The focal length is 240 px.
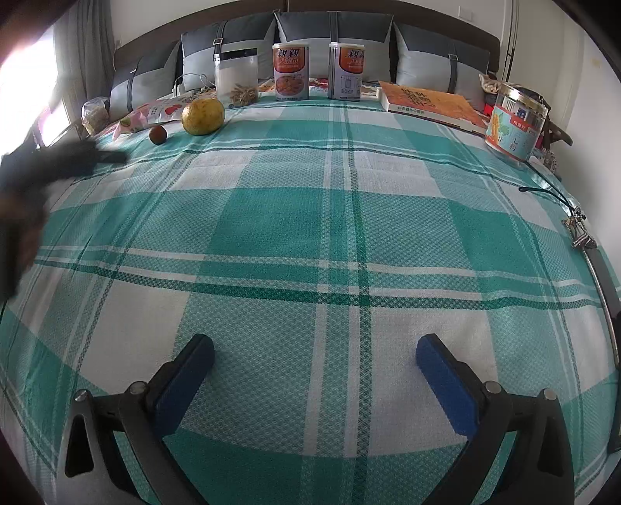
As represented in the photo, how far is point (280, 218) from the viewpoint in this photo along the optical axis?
6.33 inches

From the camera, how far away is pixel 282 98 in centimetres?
35.1

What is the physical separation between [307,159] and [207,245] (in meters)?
0.13

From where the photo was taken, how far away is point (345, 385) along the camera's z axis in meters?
0.10

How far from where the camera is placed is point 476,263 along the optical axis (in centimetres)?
13.7

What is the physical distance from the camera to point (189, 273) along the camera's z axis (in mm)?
134

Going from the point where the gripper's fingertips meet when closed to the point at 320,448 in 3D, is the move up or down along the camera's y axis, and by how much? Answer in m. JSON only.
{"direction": "down", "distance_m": 0.040}

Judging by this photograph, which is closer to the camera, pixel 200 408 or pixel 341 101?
pixel 200 408

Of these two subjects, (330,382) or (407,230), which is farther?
(407,230)

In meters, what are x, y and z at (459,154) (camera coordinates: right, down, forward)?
(0.187, -0.145, 0.241)

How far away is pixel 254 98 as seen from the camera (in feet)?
1.18

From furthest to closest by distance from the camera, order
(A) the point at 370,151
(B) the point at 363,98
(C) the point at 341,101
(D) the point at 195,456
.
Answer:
(B) the point at 363,98
(C) the point at 341,101
(A) the point at 370,151
(D) the point at 195,456

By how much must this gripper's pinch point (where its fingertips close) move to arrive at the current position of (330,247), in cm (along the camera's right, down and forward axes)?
(0.9, -4.8, 1.6)

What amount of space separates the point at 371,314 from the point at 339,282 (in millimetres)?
25

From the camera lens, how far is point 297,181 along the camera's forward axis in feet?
0.61

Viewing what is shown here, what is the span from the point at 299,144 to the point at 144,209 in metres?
0.17

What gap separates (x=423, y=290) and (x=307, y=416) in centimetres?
9.1

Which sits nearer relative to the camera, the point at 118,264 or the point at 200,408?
the point at 200,408

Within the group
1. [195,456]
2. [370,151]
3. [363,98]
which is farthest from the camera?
[363,98]

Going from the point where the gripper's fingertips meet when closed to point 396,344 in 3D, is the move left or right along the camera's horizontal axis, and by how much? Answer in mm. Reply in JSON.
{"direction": "right", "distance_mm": 39}

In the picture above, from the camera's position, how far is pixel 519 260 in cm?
13.8

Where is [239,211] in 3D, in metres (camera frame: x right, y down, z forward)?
(-0.055, -0.041, 0.167)

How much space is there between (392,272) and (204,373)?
4.44 inches

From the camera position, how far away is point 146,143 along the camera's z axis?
0.28 m

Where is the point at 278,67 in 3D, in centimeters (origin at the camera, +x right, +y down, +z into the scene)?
(-6.1, -34.6, 30.3)

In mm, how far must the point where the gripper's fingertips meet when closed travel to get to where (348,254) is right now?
50

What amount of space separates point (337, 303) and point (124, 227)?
0.19 meters
